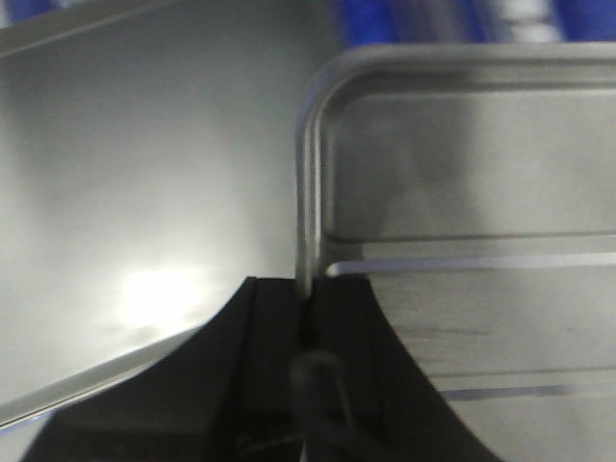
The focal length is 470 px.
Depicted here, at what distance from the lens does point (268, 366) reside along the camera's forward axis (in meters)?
0.083

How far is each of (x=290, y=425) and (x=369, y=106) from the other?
2.88 inches

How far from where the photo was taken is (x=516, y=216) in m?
0.130

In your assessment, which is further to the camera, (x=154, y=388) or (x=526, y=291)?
(x=526, y=291)

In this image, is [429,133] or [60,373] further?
[60,373]

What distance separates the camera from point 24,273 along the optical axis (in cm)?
29.5

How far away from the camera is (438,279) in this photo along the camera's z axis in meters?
0.132

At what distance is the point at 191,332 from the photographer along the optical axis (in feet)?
0.958

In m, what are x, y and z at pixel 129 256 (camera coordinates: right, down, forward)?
(-0.105, 0.029, 0.299)

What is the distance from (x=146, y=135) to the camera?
315mm

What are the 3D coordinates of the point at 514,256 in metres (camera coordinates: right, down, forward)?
(0.060, 0.013, 0.131)

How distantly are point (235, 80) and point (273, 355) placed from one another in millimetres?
261

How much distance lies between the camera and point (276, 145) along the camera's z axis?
29.9 centimetres

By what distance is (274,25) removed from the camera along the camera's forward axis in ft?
1.047

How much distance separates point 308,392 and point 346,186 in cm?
6.0

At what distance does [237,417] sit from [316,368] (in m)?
0.015

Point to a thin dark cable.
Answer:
(323, 379)

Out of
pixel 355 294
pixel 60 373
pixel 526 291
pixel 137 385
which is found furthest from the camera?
pixel 60 373
